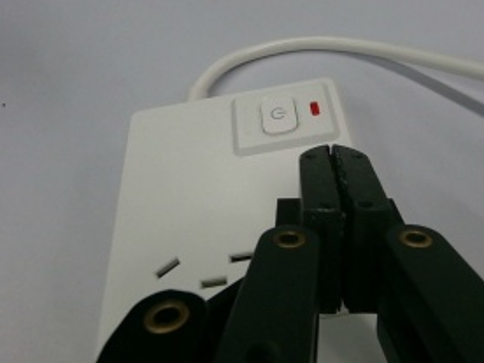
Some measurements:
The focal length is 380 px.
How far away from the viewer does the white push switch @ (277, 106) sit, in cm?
14.5
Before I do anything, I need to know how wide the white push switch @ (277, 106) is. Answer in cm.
1.2
